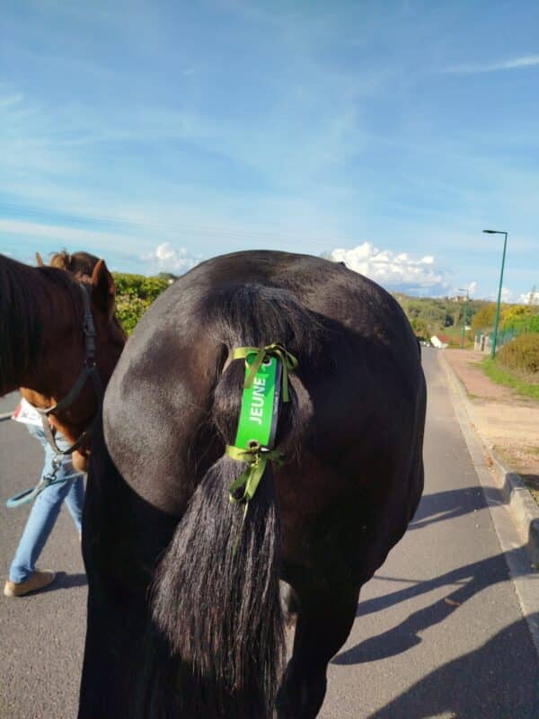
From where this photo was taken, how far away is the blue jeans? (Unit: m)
3.23 m.
